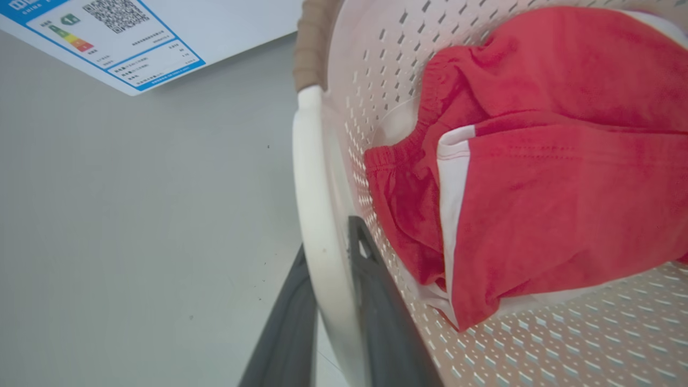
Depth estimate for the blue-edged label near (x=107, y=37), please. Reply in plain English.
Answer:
Its depth is about 168 mm.
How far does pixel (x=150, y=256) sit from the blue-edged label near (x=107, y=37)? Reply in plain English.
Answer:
Around 191 mm.
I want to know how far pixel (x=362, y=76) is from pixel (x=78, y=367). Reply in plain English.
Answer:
Straight line: 399 mm.
